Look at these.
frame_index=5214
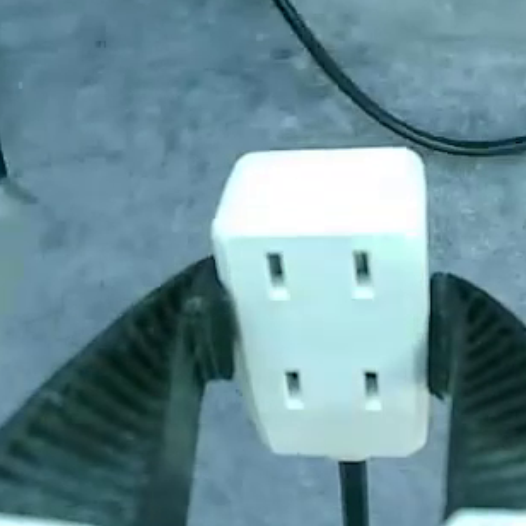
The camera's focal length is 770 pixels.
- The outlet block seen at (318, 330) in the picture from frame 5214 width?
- 3.0 centimeters
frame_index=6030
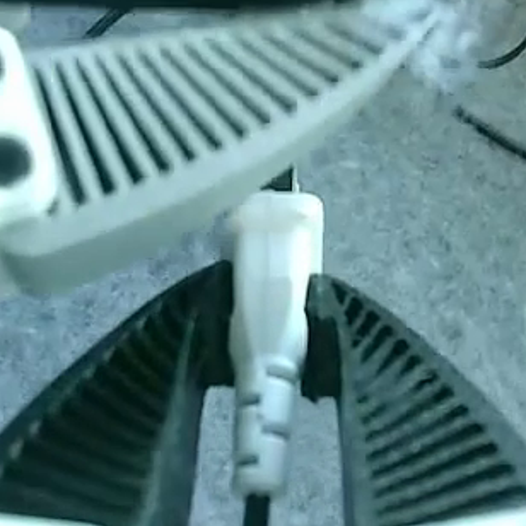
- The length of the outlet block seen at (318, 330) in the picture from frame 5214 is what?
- 5.3 centimeters
